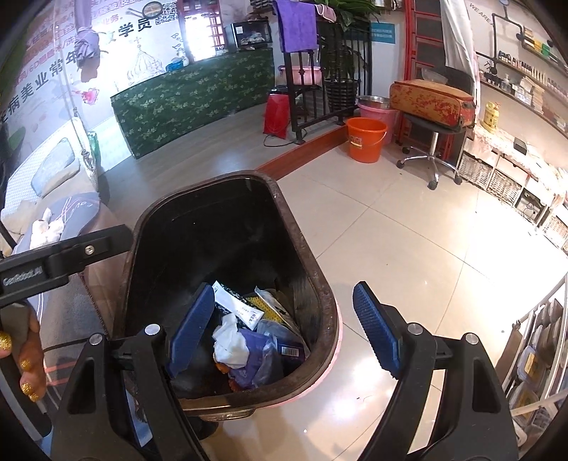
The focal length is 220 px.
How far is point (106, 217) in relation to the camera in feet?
0.962

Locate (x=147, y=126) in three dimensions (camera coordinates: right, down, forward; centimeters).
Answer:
(-129.3, -96.9, 157.9)

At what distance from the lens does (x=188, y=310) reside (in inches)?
3.24

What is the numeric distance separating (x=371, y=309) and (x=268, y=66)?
2.770m

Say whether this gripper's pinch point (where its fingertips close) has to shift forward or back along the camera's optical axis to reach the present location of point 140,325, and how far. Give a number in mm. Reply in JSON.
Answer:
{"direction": "forward", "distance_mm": 46}

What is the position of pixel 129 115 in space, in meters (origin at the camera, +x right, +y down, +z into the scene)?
(-1.426, -1.046, 1.402)

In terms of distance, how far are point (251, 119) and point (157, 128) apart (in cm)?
91.7

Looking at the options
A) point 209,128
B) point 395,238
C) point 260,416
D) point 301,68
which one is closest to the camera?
point 260,416

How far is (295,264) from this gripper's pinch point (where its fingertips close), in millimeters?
82

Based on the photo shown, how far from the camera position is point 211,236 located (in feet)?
1.143

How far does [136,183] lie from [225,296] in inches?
57.03

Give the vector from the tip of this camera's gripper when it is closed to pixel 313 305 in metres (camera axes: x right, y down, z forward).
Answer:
(0.022, 0.026, 0.045)

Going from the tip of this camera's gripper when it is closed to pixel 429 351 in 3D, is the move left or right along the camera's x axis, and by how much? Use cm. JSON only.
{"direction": "right", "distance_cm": 5.1}

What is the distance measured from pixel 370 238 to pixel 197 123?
194.7 centimetres

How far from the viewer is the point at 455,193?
1.052 meters

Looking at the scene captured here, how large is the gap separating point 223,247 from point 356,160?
126.3cm

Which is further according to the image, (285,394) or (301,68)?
(301,68)

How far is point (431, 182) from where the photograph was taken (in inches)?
42.96

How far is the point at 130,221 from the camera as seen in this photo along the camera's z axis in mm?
1016

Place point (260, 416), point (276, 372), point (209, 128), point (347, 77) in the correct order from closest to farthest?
point (276, 372) → point (260, 416) → point (347, 77) → point (209, 128)

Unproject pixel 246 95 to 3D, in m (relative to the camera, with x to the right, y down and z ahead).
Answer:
(-0.441, -1.506, 2.078)

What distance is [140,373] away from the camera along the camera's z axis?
0.151ft

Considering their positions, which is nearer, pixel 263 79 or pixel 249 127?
pixel 249 127

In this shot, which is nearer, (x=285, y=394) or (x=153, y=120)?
(x=285, y=394)

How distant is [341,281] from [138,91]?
2.177 meters

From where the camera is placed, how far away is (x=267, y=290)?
0.474 meters

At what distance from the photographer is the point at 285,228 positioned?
0.215m
